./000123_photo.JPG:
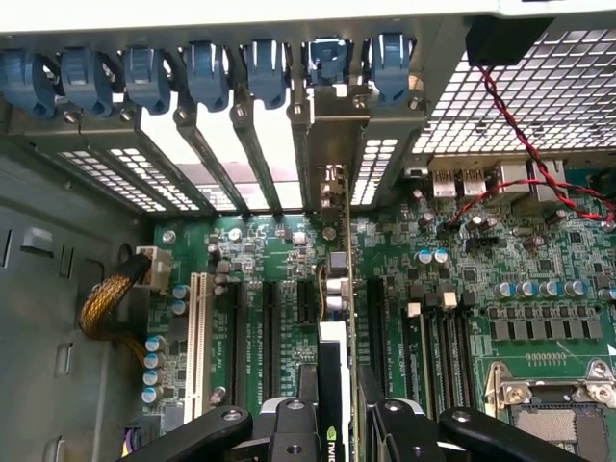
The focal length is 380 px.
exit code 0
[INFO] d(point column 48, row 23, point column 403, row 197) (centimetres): 19.3
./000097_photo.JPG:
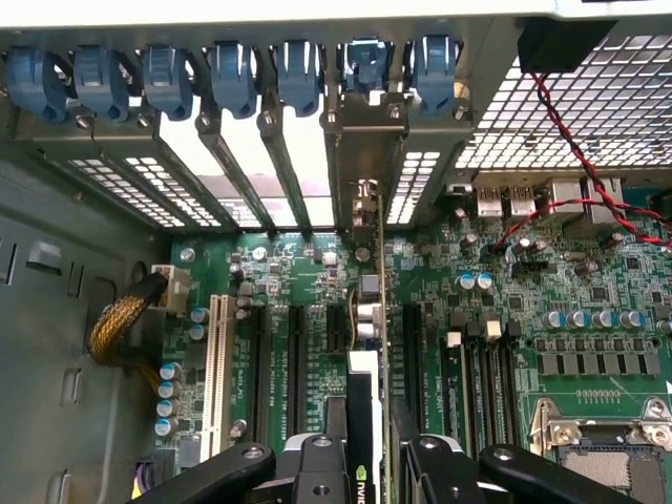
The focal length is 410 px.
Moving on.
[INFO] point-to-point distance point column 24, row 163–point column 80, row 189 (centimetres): 2.8
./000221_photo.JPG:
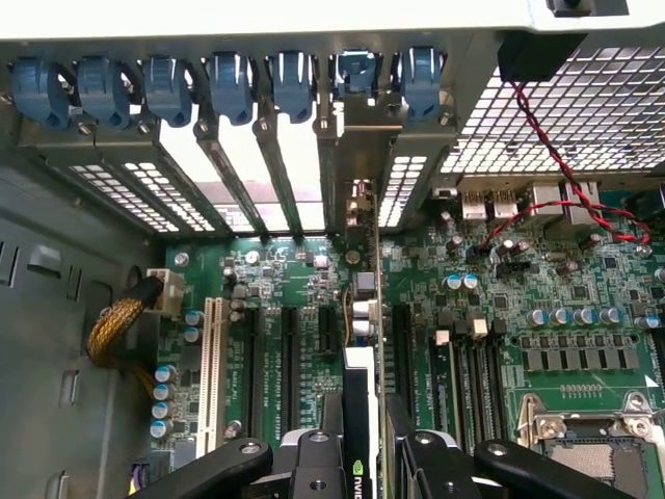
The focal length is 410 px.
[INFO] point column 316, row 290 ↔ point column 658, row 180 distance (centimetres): 19.6
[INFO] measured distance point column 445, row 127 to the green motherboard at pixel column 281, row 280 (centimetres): 13.3
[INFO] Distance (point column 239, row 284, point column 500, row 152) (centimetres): 15.4
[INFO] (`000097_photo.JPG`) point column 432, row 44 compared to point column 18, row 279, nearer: point column 432, row 44
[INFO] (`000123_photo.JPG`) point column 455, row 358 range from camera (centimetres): 21.4
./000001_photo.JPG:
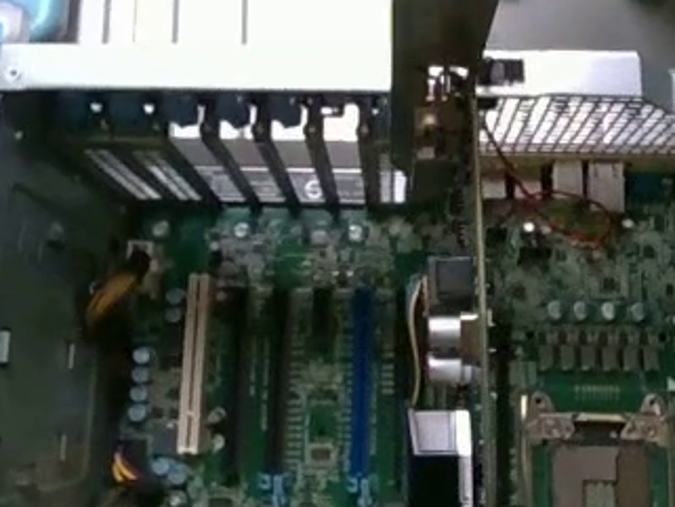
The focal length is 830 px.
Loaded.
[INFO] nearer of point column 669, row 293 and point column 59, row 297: point column 59, row 297
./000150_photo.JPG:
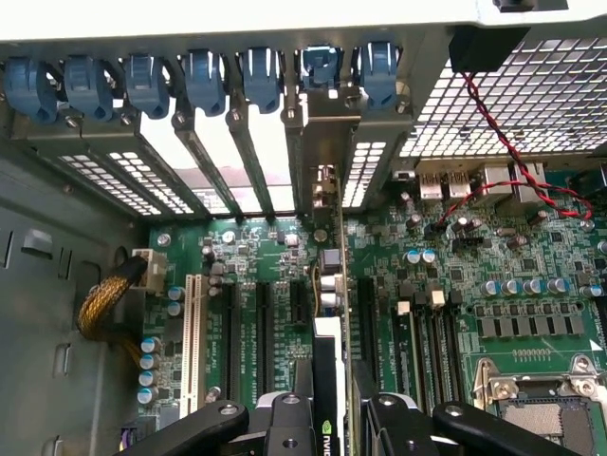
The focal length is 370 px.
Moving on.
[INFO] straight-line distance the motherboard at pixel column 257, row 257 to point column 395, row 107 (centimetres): 13.2
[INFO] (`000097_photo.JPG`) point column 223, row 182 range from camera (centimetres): 17.5
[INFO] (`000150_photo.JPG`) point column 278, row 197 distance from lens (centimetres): 21.3
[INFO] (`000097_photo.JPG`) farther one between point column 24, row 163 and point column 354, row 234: point column 354, row 234
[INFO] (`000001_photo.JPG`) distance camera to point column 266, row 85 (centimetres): 28.5
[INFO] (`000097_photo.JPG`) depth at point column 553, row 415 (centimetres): 21.0
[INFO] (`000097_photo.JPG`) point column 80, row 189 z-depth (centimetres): 16.8
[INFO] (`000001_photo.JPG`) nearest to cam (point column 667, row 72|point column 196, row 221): point column 667, row 72
